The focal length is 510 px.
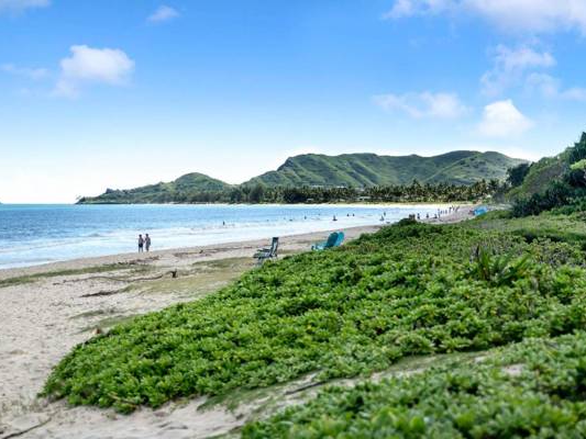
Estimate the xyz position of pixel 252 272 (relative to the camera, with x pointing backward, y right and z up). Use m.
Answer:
(-13.70, -1.10, -1.44)

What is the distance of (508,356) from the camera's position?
546cm

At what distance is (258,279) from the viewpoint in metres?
12.6

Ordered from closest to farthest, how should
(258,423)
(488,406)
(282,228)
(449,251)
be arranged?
1. (488,406)
2. (258,423)
3. (449,251)
4. (282,228)

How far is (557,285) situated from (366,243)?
8167mm

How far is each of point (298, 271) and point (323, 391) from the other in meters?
7.39

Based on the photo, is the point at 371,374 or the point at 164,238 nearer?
the point at 371,374

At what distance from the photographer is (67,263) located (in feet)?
119

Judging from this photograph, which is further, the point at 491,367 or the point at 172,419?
the point at 172,419

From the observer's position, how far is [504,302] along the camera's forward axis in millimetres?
7802

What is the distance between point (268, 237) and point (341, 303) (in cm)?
5023

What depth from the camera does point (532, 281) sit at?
28.4ft

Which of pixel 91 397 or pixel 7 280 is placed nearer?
pixel 91 397

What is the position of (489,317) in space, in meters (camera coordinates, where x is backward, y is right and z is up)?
(-7.48, 2.88, -1.44)

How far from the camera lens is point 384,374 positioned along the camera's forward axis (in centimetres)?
611

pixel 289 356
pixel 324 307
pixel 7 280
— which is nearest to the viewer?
pixel 289 356

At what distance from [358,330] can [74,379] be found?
16.5ft

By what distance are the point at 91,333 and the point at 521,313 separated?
11.1 metres

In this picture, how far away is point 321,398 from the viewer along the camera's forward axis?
5.16 metres

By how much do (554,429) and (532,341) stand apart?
2.20m

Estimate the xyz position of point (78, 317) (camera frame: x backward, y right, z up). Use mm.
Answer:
(-16649, -7033, -3230)

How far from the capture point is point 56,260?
40917 mm

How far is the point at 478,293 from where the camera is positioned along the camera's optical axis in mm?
8414
